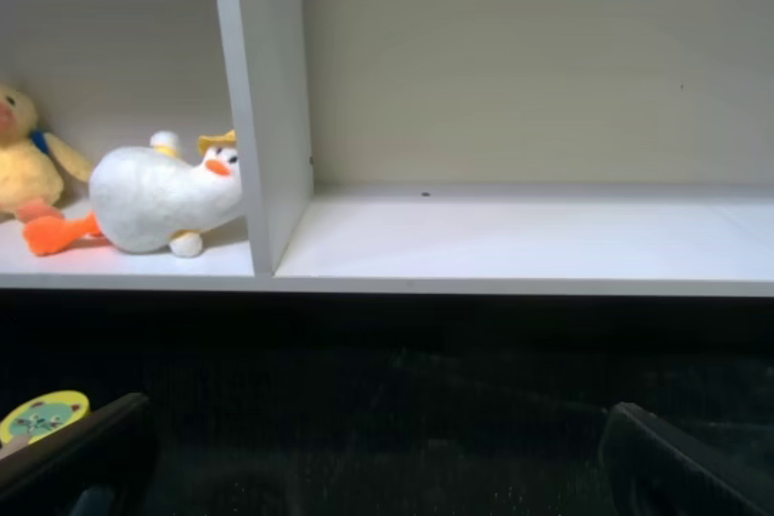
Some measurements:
<question>Would you disagree or agree with calling it a mistake to say the white plush duck at 161,199 is left of the gripper from the camera's view?</question>
<answer>disagree</answer>
<question>If the gripper pushed the white plush duck at 161,199 sideways away from itself, which way would the white plush duck at 161,199 slide, left or right, from the camera's view?</question>
<answer>left</answer>
<question>Would cropping away the left half of the photo leave the yellow plush duck at 17,184 in it?</question>
<answer>no</answer>
